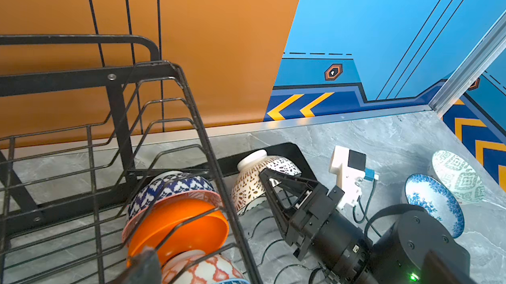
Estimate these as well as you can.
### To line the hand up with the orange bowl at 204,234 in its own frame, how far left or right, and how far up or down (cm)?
left: 10.6 / down: 18.7

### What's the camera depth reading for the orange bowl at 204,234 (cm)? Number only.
33.2

